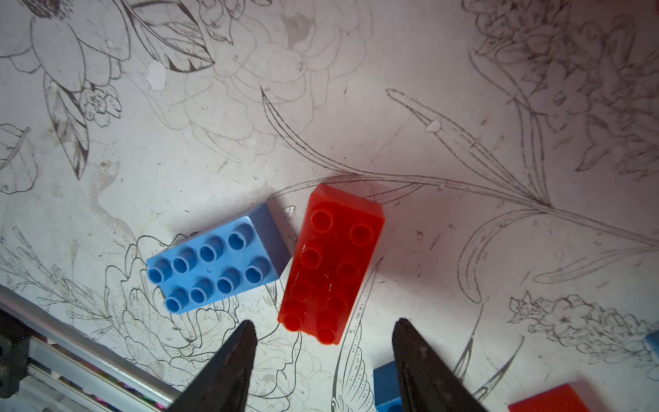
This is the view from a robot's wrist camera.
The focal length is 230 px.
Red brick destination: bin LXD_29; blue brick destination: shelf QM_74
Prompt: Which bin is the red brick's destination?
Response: Bin LXD_29

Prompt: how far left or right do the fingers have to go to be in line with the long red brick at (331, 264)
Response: Approximately 2mm right.

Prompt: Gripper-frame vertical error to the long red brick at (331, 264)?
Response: Offset is 21mm up.

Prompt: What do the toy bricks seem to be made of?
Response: Hard plastic

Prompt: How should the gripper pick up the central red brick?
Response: Grip it across its narrow width by the long sides and lift it straight up.

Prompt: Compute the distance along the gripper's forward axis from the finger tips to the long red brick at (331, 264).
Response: 15mm in the pointing direction.

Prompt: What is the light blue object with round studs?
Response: It is a toy building brick.

